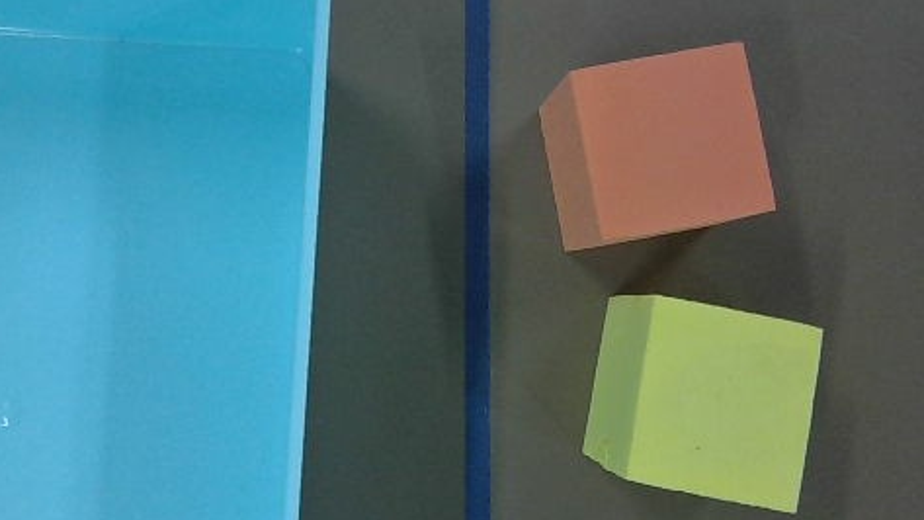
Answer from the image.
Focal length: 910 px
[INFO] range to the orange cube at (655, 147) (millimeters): 314
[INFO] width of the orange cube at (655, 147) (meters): 0.08
